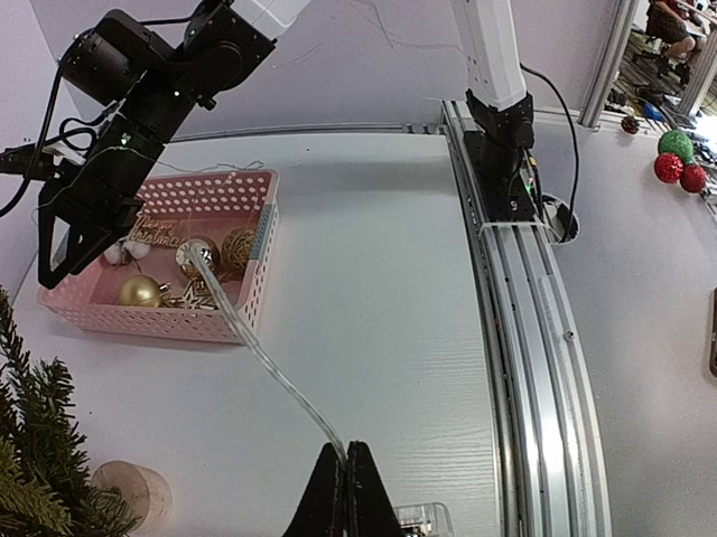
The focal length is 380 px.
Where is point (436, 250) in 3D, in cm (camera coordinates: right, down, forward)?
(11.3, -1.5, 48.0)

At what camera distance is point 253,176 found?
18.45 inches

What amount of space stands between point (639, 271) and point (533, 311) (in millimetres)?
204

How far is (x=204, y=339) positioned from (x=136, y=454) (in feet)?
0.514

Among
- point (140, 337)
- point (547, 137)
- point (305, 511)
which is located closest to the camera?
point (305, 511)

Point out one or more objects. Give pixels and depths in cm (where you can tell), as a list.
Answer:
- pink basket (252, 285)
- aluminium rail (527, 302): 41.5 cm
- small clear plastic box (424, 518)
- clear strand (260, 349)

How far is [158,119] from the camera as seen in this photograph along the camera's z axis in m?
0.266

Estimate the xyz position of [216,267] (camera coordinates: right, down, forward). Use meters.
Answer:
(-0.162, 0.007, 0.451)

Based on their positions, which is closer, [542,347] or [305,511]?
[305,511]

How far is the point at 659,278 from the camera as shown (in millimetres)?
426

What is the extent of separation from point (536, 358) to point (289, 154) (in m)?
0.478

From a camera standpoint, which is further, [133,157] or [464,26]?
[464,26]

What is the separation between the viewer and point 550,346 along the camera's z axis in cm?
38.0

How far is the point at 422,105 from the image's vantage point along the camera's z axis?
66.0cm

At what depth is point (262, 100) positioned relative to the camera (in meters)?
0.649

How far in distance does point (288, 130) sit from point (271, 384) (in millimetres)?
483

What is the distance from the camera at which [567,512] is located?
27.2cm

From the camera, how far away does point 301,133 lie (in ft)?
2.203
